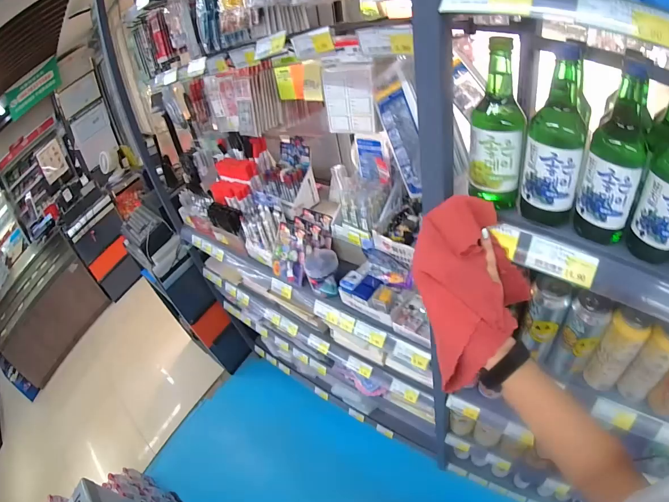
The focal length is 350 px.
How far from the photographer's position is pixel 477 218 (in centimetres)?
37.6

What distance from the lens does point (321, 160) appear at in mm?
1273

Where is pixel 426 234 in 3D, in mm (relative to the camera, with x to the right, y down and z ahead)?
(106, -20, 398)

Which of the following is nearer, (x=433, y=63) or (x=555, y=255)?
(x=433, y=63)

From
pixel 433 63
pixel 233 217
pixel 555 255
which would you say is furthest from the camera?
pixel 233 217

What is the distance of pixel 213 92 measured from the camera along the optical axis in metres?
0.846

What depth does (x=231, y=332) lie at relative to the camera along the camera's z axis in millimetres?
1832

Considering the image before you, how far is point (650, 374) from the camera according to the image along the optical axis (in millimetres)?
335

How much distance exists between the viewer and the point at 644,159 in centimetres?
23.9

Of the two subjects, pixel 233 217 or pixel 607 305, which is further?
pixel 233 217

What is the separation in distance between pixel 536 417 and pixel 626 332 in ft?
0.646

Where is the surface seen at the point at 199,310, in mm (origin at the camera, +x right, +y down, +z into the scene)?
(-692, 271, 1655)

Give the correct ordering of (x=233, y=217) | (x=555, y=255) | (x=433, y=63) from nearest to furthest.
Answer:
1. (x=433, y=63)
2. (x=555, y=255)
3. (x=233, y=217)

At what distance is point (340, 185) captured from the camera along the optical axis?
2.748 ft

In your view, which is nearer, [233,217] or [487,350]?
[487,350]

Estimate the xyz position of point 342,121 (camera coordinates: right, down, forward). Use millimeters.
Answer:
(4, -225, 582)

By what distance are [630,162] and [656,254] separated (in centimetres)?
12.0

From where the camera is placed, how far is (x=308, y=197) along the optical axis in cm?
99.0

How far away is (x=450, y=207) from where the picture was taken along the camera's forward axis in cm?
38.7

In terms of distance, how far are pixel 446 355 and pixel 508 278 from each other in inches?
4.82

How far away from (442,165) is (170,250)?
4.445 ft

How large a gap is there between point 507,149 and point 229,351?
184.5cm

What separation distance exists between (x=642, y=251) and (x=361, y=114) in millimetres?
465
